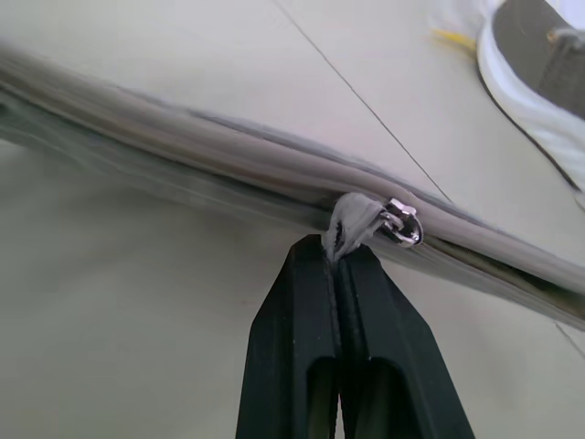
**Give an estimate of the distance between the spot at (x=452, y=29) and the spot at (x=489, y=30). I need it in centimeters. No need to be exact.**
4

**What's the distance between the spot at (x=206, y=174) and the spot at (x=359, y=422) (centimeters)? No need to be exact.**
6

**Which one is deeper in the image, the spot at (x=262, y=341) or the spot at (x=489, y=30)?**
spot at (x=489, y=30)

**Depth to the spot at (x=239, y=187), please. I need it in centimeters. No need to be exact.**
8

**Taking the spot at (x=366, y=195) as the closer one, how much farther is the spot at (x=452, y=29) (centimeters)? No need to be exact.**
29

**Find the distance between the spot at (x=359, y=422) and the camera. I need it in centimeters. No need to be exact.**
6

**Taking depth into account, what's the distance between the spot at (x=366, y=195) and the spot at (x=262, y=341) (centimeters)? No need to be exact.**
4

**Can you tell how far the spot at (x=206, y=174) is from the camera (centimeters)? No need to be exact.**
8

